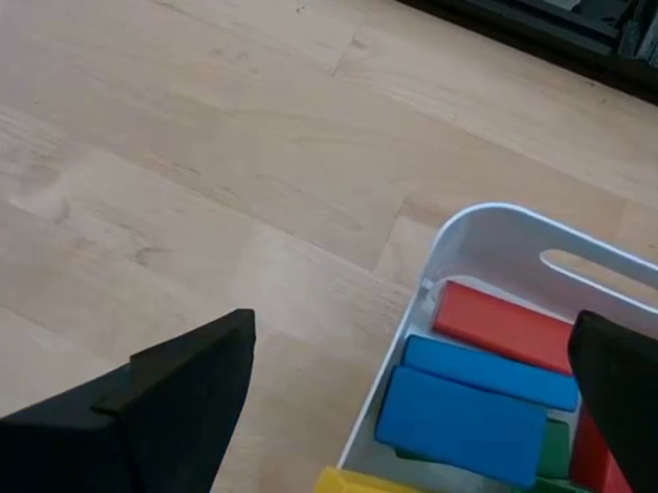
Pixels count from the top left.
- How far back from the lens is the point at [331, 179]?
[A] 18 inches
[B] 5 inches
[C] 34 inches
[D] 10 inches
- [D]
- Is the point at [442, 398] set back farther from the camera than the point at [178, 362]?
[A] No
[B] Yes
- [B]
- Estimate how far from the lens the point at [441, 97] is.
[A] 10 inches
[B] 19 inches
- [A]
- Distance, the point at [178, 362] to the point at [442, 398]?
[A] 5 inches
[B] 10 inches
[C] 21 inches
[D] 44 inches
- [A]
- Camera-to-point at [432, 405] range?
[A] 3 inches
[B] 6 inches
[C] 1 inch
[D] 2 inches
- [B]
